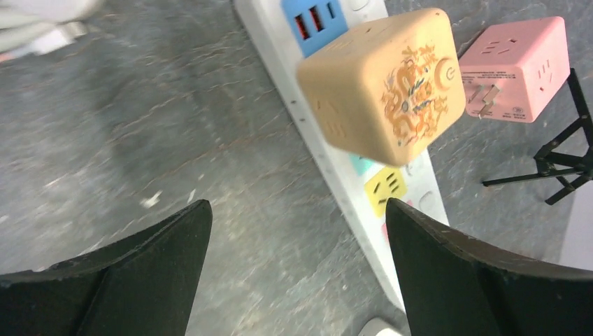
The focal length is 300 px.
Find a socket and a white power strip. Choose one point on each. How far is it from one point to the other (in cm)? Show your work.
Socket: at (513, 63), depth: about 22.3 cm
White power strip: at (349, 171), depth: about 20.2 cm
Difference in the image plane: about 15.0 cm
Depth difference = 22.3 - 20.2 = 2.1 cm
Straight-line distance = sqrt(difference in the image plane^2 + depth difference^2) = sqrt(15.0^2 + 2.1^2) = 15.1 cm
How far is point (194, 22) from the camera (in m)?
0.162
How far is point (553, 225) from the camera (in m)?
0.478
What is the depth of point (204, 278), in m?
0.204
